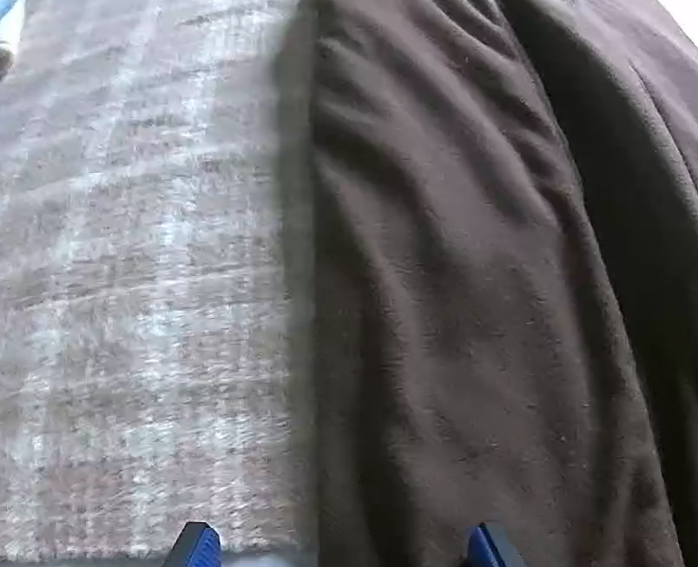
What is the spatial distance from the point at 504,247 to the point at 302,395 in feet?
0.238

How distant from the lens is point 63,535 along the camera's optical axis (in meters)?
0.122

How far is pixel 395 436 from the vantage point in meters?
0.123

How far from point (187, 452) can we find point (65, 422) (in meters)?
0.042

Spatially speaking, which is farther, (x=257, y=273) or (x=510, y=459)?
(x=257, y=273)

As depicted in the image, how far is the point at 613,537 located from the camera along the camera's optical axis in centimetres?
10.8

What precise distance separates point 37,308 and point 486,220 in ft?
0.496

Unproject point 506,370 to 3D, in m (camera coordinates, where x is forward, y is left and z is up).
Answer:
(0.132, -0.041, -0.022)

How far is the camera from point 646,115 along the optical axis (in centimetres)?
17.0

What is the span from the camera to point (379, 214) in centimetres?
15.8

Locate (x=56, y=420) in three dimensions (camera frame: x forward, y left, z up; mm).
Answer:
(140, 89, -38)

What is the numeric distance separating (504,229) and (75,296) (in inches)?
5.54

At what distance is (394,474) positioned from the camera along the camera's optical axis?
11.8 cm

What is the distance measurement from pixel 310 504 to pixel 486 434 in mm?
48

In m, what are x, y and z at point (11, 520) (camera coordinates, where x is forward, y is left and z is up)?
(0.123, 0.101, -0.065)

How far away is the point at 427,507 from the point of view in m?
0.113

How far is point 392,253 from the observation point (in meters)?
0.150

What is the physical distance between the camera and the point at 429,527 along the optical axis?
0.111 meters

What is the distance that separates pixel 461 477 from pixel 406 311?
0.045 metres
